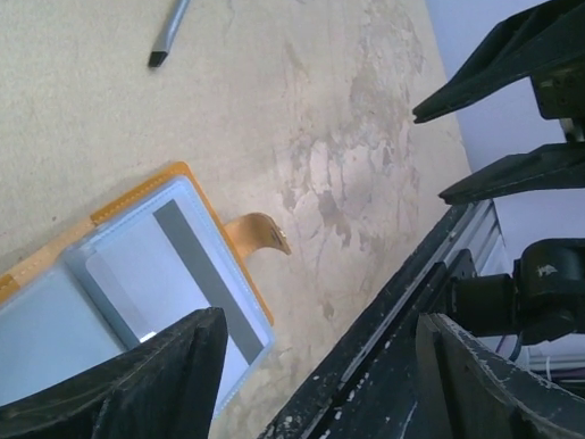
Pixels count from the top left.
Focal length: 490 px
<question>which one closer to camera, the spot at (244, 349) or the spot at (274, 14)? Answer in a sentence.</question>
<answer>Between the spot at (244, 349) and the spot at (274, 14), the one closer to the camera is the spot at (244, 349).</answer>
<question>2 in — is the spot at (166, 396) closer than that to the camera? Yes or no?</question>
<answer>No</answer>
<question>please estimate depth for the spot at (290, 196)
Roughly is fine. Answer in a sentence.</question>
<answer>The distance between the lens and the spot at (290, 196) is 13 in.</answer>
<question>Camera distance of the spot at (552, 46)? Roughly is fine. Answer in a sentence.</question>
<answer>The range from the camera to the spot at (552, 46) is 8 in.</answer>
<question>what is distance of the spot at (532, 234) to the camera
Roughly is fine. Answer in a sentence.</question>
<answer>The spot at (532, 234) has a depth from the camera of 29 in.</answer>
<question>distance from camera to the spot at (369, 171)? Roughly is fine. Tell me briefly.</question>
<answer>The spot at (369, 171) sits 17 in from the camera.</answer>
<question>I'd like to know the distance between the spot at (532, 234) and the spot at (244, 349). Roughly is fine. Answer in a sentence.</question>
<answer>The real-world distance between the spot at (532, 234) and the spot at (244, 349) is approximately 25 in.</answer>
